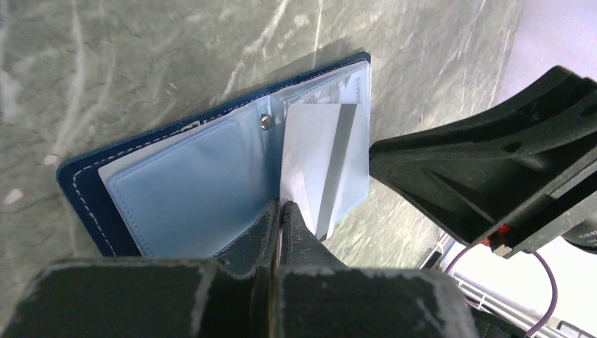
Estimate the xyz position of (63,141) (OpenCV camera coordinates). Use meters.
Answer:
(-0.069, -0.009, 0.089)

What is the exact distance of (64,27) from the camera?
8.0 centimetres

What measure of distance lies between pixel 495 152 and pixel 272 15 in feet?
0.423

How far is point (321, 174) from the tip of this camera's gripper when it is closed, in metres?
0.028

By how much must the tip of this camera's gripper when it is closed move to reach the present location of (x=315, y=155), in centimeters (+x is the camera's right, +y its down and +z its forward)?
(1.5, -2.5, 0.4)

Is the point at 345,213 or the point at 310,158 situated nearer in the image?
the point at 310,158

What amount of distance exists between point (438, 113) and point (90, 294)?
0.319 meters

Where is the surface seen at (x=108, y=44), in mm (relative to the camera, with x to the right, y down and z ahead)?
(-56, -37, 88)

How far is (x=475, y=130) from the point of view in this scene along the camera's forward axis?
0.604 feet

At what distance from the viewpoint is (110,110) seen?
0.311 feet

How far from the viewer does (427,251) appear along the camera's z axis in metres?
0.469

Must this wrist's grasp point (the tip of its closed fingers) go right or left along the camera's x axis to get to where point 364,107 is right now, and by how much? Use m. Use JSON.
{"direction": "right", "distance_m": 0.044}

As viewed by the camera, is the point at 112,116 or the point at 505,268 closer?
the point at 112,116

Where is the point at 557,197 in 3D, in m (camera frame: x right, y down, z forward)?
(0.132, 0.013, 0.152)

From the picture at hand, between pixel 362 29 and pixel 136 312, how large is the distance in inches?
6.87

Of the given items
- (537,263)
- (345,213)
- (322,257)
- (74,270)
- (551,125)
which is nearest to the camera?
(74,270)

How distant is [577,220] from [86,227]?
0.222 metres

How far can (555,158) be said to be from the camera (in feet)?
0.488

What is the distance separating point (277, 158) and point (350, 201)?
2.81 inches

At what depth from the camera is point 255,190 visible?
5.52 inches

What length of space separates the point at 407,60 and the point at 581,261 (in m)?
0.585

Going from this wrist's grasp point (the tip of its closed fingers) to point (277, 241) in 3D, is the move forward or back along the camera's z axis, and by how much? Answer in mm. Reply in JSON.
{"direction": "back", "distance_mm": 54}

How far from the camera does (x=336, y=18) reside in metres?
0.151

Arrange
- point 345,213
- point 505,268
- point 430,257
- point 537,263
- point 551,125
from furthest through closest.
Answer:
point 505,268, point 537,263, point 430,257, point 345,213, point 551,125

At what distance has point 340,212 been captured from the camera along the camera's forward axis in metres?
0.192

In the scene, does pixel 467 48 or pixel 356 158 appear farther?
pixel 467 48

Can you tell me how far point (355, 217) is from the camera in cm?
24.6
